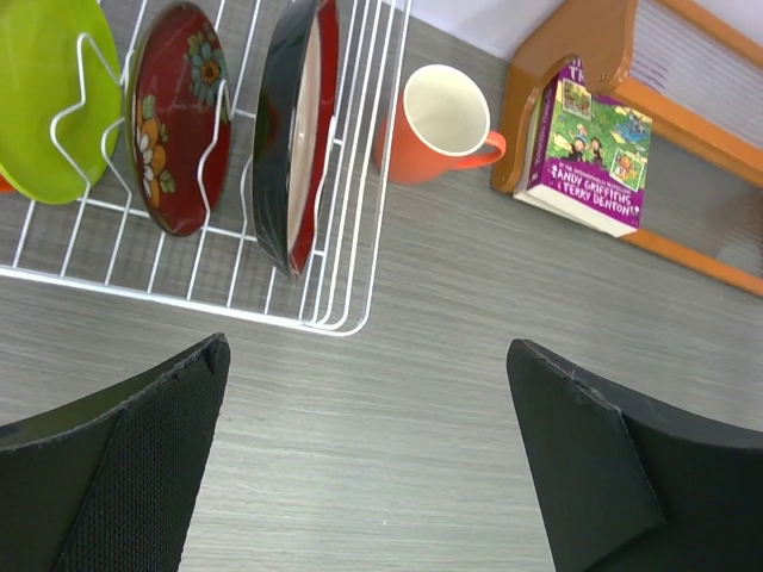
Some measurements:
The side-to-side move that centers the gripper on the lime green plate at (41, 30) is twenty-one centimetres to the left.
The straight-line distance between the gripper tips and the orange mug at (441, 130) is thirty-five centimetres.
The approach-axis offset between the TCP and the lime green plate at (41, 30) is twenty-three centimetres.
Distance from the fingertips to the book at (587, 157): forty-two centimetres.
